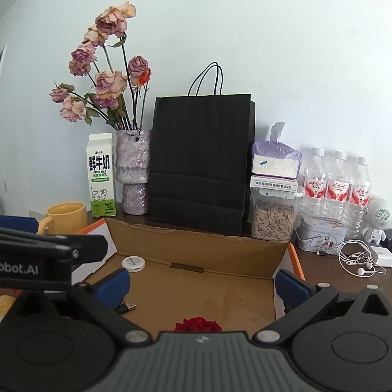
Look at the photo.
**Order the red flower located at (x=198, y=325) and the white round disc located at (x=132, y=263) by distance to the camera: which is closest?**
red flower

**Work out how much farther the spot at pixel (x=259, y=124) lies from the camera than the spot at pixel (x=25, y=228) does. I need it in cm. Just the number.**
38.2

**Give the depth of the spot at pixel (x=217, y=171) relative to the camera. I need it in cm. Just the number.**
50.6

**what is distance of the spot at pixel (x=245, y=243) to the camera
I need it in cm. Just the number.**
33.1

